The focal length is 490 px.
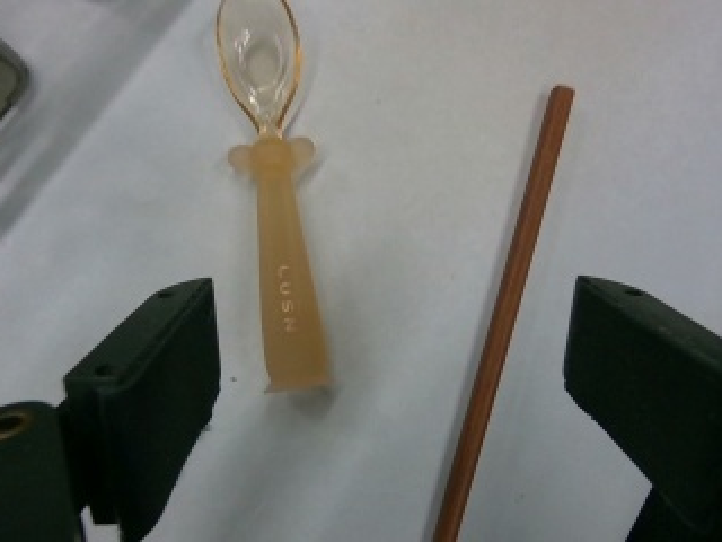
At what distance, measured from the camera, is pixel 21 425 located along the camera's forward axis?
0.062 meters

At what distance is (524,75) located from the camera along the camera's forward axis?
0.177m

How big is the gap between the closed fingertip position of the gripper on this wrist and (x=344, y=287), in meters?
0.047

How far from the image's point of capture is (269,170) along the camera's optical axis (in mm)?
153

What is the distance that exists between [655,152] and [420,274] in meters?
0.098

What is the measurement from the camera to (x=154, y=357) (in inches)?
2.79

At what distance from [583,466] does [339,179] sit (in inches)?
4.78

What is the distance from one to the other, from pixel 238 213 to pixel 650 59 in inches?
6.37

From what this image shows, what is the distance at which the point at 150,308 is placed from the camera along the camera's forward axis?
8.4cm

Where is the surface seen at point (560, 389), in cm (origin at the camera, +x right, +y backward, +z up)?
(6.5, -15.9, -3.8)

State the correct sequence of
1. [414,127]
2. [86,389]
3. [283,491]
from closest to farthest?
[86,389]
[283,491]
[414,127]

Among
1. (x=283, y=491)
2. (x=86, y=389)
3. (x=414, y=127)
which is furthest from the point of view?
(x=414, y=127)

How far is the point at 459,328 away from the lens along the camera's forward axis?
160 mm

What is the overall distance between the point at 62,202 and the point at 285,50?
0.091 metres

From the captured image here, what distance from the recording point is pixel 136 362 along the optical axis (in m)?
0.068

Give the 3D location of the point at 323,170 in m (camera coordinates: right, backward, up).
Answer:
(-0.013, -0.165, 0.034)

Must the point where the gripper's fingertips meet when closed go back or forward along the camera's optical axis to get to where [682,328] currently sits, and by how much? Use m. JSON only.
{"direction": "back", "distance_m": 0.037}

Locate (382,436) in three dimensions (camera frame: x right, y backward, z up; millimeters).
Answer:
(7, -152, -51)

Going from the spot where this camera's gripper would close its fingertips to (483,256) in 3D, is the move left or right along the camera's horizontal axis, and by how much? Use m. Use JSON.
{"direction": "right", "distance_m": 0.033}

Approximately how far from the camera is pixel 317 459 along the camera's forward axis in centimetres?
14.9

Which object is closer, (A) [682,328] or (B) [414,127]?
(A) [682,328]

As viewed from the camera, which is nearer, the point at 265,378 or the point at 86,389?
the point at 86,389

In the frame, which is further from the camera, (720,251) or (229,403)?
(720,251)

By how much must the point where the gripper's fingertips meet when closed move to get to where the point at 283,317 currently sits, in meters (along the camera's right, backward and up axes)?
(-0.030, -0.026, -0.006)

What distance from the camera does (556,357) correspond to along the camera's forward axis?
0.528ft

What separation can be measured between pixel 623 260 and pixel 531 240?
0.034 m
